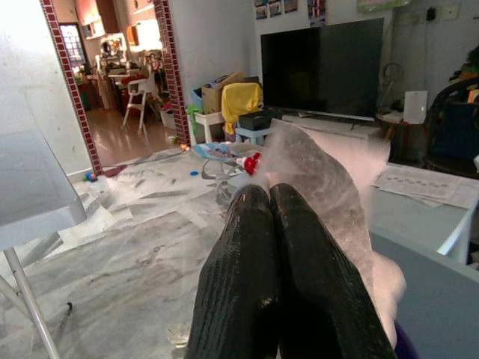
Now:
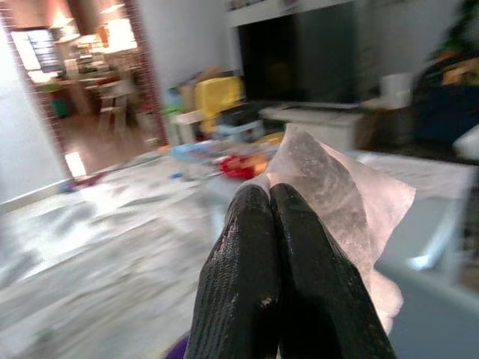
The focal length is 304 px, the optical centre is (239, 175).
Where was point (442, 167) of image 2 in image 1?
[455, 180]
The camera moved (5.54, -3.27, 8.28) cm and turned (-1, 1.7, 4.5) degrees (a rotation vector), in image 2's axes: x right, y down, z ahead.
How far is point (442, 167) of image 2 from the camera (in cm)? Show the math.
Same point in image 1: (455, 180)
Lens distortion: small
With the camera's turn undone = (455, 180) rotated by (1, -1.7, -4.5) degrees = (441, 158)
Parallax in y = 158 - 167 = -9 px, too small to triangulate
Depth by eye ~ 92.4 cm
